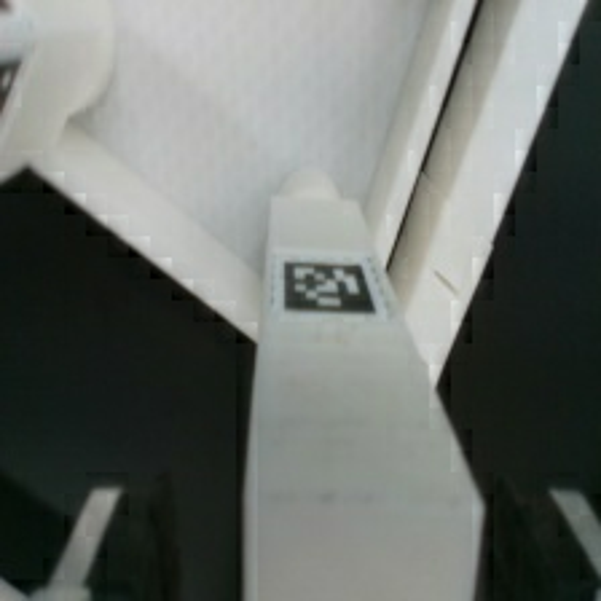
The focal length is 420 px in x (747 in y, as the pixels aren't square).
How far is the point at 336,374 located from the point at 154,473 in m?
0.16

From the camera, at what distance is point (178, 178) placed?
0.18 meters

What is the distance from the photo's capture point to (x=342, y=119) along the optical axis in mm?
176

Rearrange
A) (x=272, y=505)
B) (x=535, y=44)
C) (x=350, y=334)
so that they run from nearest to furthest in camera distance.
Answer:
(x=272, y=505) < (x=350, y=334) < (x=535, y=44)

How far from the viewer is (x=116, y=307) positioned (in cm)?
18.9

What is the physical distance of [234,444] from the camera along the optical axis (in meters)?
0.20

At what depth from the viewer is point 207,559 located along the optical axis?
0.22 meters

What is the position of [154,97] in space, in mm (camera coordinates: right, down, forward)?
(-61, -45, 171)

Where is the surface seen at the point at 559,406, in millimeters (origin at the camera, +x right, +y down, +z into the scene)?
(125, 31, 209)

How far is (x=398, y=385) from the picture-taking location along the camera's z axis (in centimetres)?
7.5

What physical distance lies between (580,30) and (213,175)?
156 mm

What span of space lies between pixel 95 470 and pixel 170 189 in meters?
0.09

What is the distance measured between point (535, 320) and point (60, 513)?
0.23 metres

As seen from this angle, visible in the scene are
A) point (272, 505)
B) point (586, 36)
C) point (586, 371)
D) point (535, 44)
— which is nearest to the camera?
point (272, 505)

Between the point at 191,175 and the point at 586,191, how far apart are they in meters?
0.17

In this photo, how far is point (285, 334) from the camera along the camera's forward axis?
85 mm

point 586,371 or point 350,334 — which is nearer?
point 350,334

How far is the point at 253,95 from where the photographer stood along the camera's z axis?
0.567 feet

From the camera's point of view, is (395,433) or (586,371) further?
(586,371)

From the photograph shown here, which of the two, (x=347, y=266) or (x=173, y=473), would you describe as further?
(x=173, y=473)

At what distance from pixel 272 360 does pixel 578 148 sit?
6.69 inches

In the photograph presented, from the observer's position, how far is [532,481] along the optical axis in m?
0.22

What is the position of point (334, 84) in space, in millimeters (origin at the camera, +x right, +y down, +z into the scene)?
(12, -49, 174)
